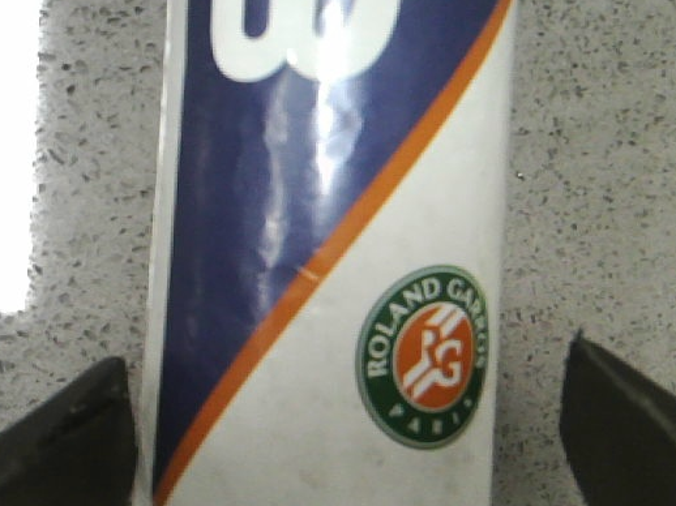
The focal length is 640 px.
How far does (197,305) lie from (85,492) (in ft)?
0.106

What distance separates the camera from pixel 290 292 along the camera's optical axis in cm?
9.0

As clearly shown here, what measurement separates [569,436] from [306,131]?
0.236 feet

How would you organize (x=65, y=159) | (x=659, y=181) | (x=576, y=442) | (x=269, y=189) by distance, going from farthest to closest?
(x=659, y=181), (x=65, y=159), (x=576, y=442), (x=269, y=189)

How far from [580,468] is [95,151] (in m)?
0.126

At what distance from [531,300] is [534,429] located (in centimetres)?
3.9

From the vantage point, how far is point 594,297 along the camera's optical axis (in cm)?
20.1

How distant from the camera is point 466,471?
10.1 cm

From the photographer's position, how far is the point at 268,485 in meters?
0.093

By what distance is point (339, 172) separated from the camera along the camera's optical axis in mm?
89

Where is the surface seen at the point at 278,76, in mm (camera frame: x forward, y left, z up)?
(88, 8, 24)

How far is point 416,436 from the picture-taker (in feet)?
0.315

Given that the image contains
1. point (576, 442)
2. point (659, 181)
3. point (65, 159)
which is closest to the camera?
point (576, 442)

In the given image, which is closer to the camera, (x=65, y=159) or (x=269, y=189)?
(x=269, y=189)

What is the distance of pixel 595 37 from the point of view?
198 mm

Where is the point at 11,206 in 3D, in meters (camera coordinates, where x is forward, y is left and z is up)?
(0.152, 0.077, 0.011)

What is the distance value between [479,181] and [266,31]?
38 mm

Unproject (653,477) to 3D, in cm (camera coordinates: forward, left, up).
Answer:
(8.8, -4.2, -3.0)

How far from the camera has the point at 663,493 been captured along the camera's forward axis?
0.086 m

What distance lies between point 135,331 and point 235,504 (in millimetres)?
78

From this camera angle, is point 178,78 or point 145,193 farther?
point 145,193

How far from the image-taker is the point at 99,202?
0.158 metres
